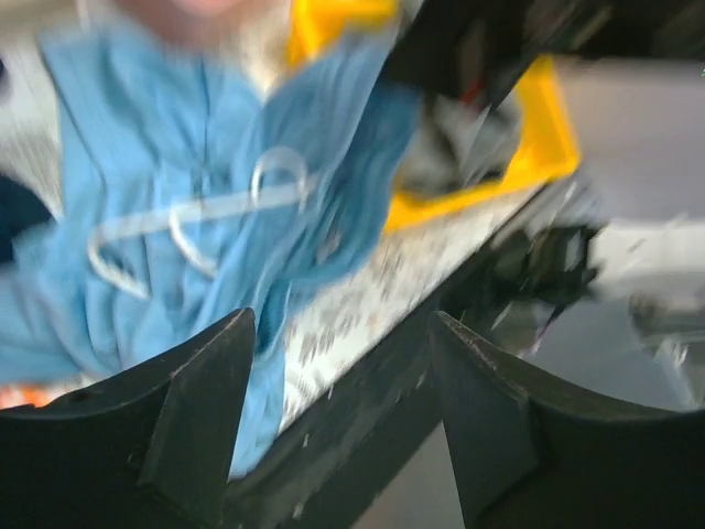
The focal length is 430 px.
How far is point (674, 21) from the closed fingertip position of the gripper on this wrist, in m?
0.19

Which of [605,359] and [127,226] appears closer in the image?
[127,226]

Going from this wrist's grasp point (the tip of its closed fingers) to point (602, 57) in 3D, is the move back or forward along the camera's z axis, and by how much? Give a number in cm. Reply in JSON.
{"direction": "forward", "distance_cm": 5.1}

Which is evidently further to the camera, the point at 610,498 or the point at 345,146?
the point at 345,146

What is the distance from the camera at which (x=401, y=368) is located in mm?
477

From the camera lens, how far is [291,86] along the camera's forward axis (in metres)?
0.33

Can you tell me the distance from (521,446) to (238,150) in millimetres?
341

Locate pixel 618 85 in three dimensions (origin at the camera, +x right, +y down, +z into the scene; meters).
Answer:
(0.379, -0.253, 0.589)

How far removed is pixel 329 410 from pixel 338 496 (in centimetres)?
8.2

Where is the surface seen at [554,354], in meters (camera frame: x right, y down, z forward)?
(0.298, 0.121, 0.608)

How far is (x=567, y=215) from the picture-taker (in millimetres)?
677

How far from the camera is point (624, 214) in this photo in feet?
2.28

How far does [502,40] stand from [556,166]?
1.470 ft

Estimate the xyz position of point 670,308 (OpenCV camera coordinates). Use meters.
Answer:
(0.532, 0.064, 0.696)

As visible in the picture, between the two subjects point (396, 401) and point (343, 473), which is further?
point (396, 401)

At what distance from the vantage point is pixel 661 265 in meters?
0.40

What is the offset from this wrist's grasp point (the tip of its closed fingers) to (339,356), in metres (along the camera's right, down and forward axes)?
(-0.003, 0.072, 0.291)

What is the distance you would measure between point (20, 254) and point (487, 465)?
13.82 inches

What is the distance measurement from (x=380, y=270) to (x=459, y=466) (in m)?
0.38

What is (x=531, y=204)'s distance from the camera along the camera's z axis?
2.093ft

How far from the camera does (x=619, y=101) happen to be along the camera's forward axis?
0.60m

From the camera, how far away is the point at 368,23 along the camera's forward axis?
48.1 cm

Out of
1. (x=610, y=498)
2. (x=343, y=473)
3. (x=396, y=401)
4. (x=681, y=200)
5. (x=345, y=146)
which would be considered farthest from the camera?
(x=681, y=200)

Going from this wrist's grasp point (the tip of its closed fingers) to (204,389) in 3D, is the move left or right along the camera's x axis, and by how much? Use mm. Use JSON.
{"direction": "left", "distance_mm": 31}

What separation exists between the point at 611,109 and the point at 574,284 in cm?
33.9

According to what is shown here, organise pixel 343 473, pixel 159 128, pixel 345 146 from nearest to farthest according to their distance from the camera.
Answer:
pixel 345 146 → pixel 159 128 → pixel 343 473

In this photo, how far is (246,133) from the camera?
0.36 m
